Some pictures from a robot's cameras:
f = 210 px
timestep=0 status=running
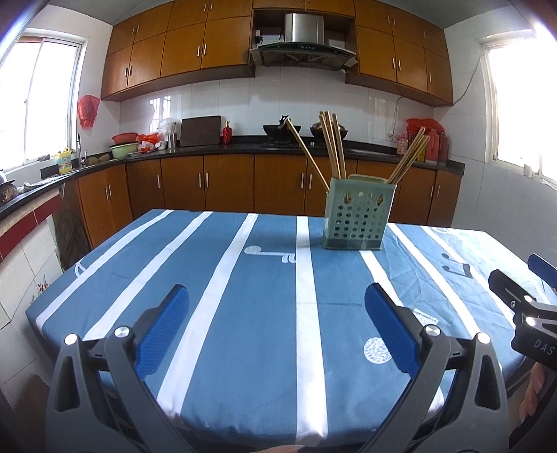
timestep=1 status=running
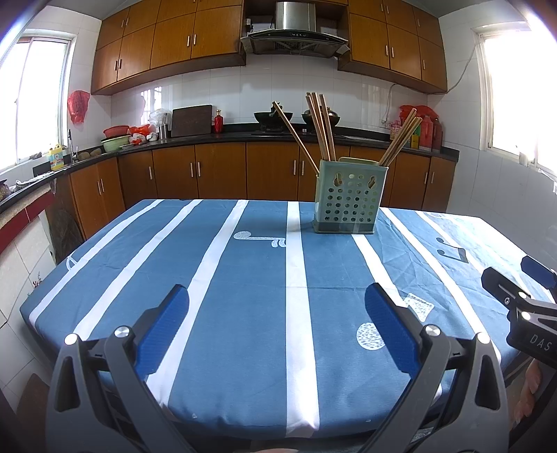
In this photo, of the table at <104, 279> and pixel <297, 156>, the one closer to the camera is the table at <104, 279>.
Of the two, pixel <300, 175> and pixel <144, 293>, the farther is pixel <300, 175>.
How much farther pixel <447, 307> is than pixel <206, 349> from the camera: 0.04 metres.
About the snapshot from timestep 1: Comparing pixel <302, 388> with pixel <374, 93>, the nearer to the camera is pixel <302, 388>.
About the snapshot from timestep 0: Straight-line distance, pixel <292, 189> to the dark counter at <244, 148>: 0.45 metres.
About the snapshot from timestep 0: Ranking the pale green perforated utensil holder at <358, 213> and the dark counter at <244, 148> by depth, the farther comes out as the dark counter.
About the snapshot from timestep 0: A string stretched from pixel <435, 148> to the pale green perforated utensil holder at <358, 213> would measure 1.86 metres.
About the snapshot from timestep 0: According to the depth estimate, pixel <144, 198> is 1.54 metres from the camera.
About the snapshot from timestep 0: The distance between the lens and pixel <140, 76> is 1.28 metres.
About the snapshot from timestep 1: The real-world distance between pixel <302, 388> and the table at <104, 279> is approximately 0.31 metres.
